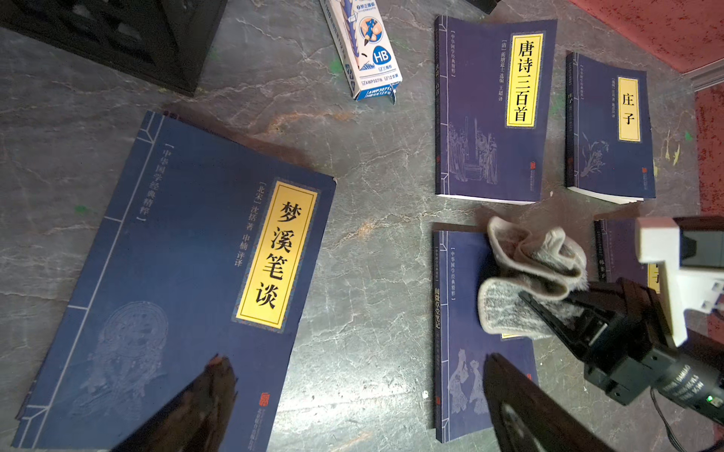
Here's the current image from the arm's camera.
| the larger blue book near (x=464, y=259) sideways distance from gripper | Right 109 mm. |
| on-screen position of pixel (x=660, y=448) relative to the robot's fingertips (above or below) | Below. |
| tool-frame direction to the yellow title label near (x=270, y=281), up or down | Down. |
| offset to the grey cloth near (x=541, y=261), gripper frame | Right 178 mm, down 54 mm and forward 143 mm. |
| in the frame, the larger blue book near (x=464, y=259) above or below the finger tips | Above. |
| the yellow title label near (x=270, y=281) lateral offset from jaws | Left 61 mm. |
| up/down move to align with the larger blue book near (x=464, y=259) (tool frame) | Down 62 mm. |
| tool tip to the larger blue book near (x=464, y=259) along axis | 158 mm. |
